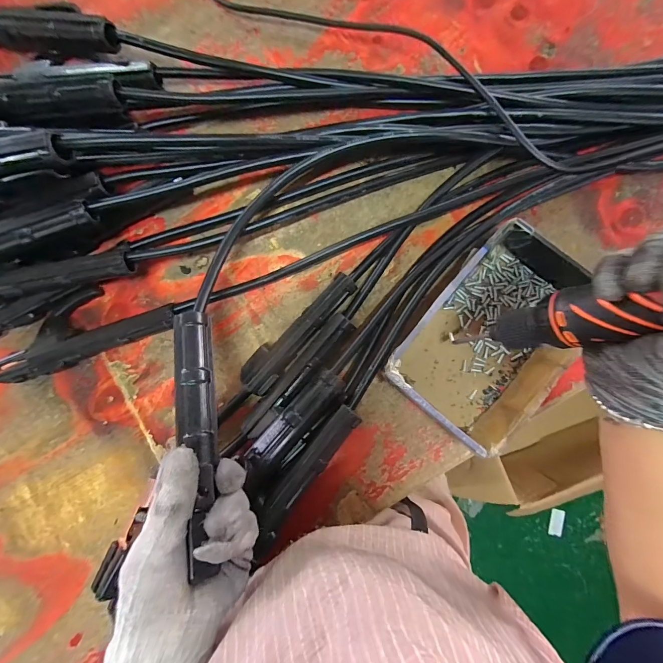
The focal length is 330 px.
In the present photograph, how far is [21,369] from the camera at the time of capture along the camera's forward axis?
1.122 ft

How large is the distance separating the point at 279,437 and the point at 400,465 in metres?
0.14

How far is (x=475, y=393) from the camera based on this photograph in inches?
13.91

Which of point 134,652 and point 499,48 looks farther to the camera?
point 499,48

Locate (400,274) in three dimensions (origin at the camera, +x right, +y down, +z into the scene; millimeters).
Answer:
(78, -65, 366)

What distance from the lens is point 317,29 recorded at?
0.39 meters

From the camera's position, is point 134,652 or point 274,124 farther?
point 274,124

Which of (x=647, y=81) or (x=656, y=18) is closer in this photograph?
(x=647, y=81)

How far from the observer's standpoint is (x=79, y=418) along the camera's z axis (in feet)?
1.20

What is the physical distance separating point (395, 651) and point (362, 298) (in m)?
0.27

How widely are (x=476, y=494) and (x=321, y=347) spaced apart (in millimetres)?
784

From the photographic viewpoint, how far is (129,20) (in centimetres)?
38.5

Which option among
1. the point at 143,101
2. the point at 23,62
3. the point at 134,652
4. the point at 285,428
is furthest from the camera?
the point at 23,62

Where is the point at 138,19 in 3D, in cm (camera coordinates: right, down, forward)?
(-23.5, -38.2, 38.6)

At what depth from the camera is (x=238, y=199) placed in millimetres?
379

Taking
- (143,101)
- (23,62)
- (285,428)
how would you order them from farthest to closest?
(23,62)
(143,101)
(285,428)

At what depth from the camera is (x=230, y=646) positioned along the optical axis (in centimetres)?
20.2

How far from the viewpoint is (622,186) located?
36.7cm

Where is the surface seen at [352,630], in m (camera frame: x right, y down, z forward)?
(0.011, 0.150, 0.172)

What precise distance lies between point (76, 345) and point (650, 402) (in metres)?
0.48

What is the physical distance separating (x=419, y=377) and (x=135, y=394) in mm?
314

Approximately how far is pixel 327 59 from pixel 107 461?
523 millimetres

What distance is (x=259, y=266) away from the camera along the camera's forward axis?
14.60 inches
